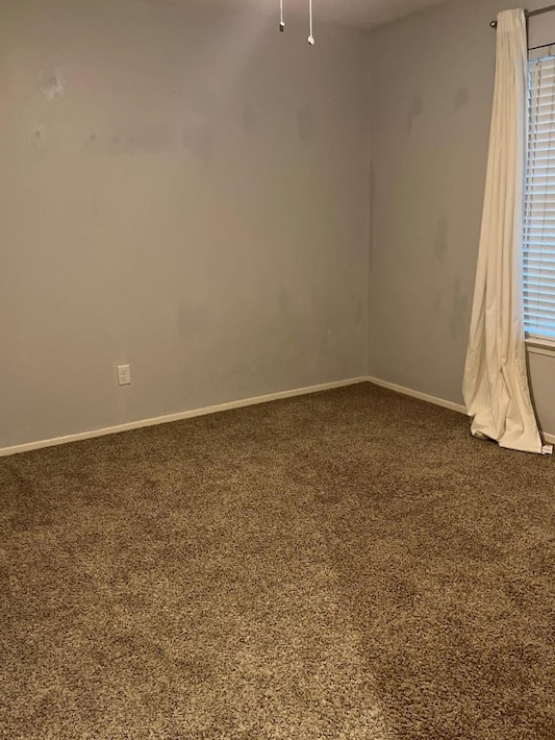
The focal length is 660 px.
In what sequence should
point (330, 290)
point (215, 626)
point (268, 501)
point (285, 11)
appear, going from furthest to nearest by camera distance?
point (330, 290) > point (285, 11) > point (268, 501) > point (215, 626)

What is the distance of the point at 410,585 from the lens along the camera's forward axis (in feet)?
7.59

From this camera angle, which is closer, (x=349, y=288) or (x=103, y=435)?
(x=103, y=435)

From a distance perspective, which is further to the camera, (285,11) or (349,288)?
(349,288)

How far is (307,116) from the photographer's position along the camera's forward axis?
4.21m

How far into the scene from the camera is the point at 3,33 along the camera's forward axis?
323 centimetres

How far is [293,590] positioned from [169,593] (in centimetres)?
44

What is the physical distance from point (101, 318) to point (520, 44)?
2.64 metres

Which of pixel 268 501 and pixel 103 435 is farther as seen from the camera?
pixel 103 435

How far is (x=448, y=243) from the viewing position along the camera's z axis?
4.03 m

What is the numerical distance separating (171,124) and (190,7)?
634 mm

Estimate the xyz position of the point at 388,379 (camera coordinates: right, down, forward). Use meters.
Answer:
(0.79, 0.07, 4.69)

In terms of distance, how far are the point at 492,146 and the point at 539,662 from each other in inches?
103

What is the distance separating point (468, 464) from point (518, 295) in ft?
3.09

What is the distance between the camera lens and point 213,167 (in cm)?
394

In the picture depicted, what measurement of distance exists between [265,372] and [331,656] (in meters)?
2.58

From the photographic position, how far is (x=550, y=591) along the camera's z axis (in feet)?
7.41

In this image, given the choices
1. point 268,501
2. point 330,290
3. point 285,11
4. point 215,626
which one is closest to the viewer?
point 215,626

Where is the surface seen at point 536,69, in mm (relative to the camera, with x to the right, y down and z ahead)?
(1313, -1522, 3340)

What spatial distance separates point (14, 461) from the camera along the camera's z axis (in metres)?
3.52

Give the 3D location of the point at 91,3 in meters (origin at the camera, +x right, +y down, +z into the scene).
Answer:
(-0.97, -1.91, 3.41)

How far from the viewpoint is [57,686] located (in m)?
1.88

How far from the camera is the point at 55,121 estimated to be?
3440 mm
